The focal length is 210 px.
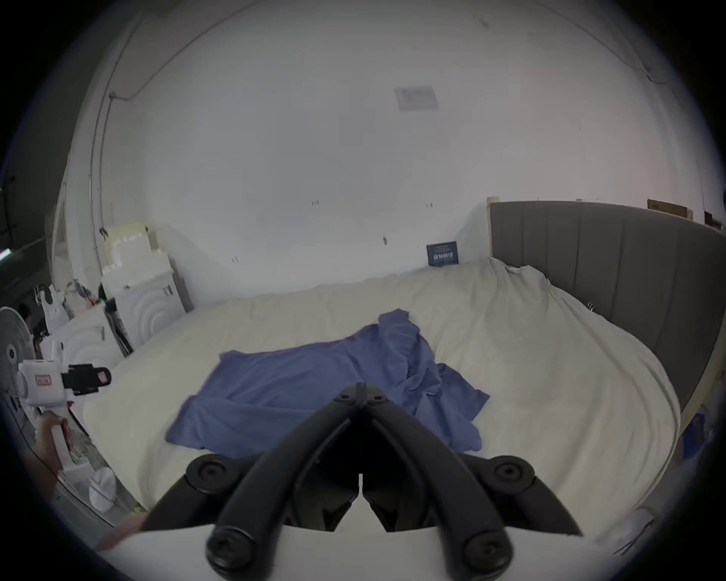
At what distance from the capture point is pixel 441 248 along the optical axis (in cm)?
113.4

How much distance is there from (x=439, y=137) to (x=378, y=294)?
917 millimetres

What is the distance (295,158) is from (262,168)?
0.22 metres

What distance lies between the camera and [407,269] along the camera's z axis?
1189 mm

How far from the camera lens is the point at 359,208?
1101mm

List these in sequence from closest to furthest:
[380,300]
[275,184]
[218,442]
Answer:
[218,442], [380,300], [275,184]

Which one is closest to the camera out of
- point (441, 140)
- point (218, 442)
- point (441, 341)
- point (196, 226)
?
point (218, 442)

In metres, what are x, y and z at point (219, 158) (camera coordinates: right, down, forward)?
(-0.947, -0.871, 1.025)

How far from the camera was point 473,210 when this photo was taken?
1048 mm

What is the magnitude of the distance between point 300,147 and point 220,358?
3.646 ft

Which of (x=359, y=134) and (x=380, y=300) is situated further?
(x=359, y=134)

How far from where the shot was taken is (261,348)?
0.61 metres

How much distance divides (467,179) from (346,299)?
0.92 metres

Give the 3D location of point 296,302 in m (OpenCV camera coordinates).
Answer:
(-0.313, 0.052, 0.978)

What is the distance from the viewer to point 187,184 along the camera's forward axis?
42.81 inches

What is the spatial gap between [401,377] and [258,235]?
119.2 centimetres

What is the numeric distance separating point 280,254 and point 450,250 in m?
0.99

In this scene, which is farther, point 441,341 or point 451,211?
point 451,211

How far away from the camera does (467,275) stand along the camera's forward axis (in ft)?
2.70

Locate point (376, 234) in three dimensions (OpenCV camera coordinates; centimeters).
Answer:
(7.2, -30.6, 114.1)

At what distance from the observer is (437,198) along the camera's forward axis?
1.05 m

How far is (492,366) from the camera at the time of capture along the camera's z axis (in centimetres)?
36.0
